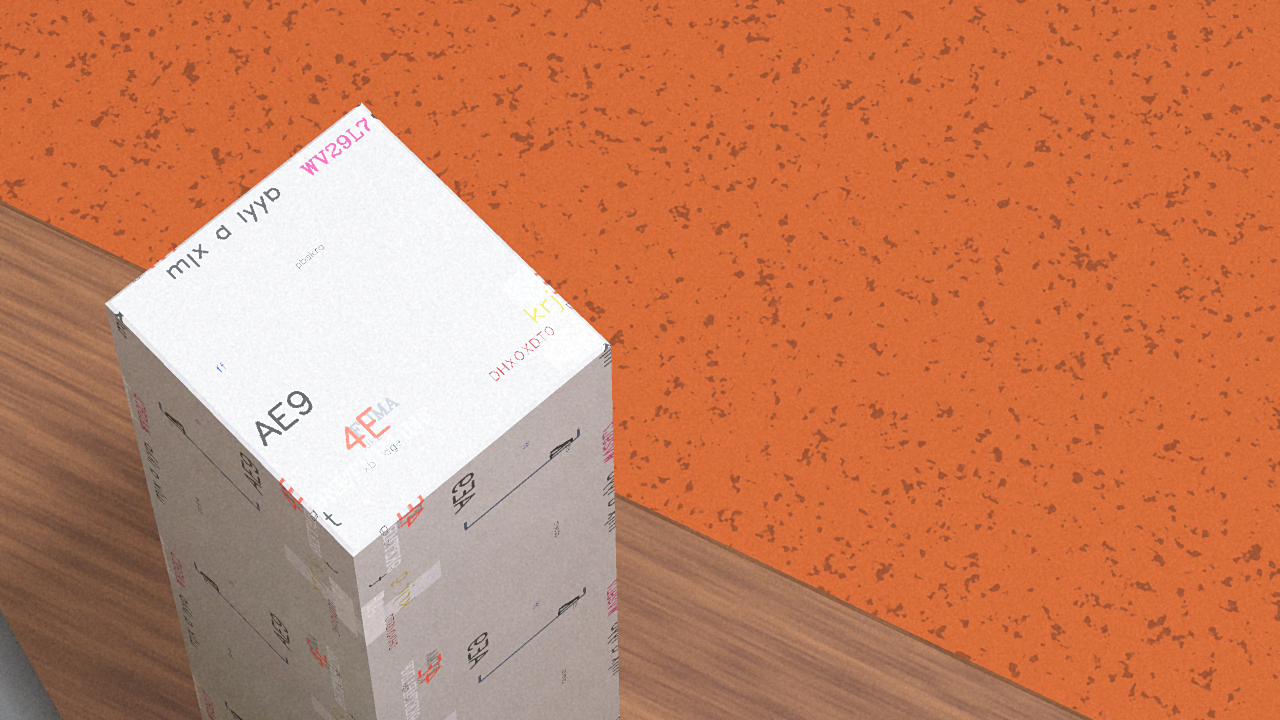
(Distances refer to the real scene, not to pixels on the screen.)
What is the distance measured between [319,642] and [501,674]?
53mm

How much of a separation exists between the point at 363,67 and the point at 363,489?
4.317 feet

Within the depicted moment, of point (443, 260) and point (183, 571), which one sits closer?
point (443, 260)

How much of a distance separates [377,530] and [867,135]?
1.306 meters

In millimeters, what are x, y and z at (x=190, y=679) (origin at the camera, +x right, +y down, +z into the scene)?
(-102, 73, 1067)

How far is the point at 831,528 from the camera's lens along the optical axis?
2053 millimetres

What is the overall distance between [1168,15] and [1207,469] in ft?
0.763

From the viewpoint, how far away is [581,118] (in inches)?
84.47

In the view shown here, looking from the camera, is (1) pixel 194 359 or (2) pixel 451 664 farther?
(2) pixel 451 664

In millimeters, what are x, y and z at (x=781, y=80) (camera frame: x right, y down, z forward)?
(65, -129, 2154)

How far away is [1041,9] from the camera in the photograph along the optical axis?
2170 mm

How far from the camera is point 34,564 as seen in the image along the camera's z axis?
1080mm

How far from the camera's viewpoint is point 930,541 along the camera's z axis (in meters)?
2.050

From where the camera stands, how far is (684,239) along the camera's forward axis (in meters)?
2.117

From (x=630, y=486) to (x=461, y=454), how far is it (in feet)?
3.957

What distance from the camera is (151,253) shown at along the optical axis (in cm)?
211.5

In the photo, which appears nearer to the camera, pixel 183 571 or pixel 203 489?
pixel 203 489

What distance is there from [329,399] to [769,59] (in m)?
1.310

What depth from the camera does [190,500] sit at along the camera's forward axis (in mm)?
923

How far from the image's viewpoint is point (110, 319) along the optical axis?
2.877ft

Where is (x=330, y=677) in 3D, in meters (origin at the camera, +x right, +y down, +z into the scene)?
(-0.061, 0.063, 0.927)
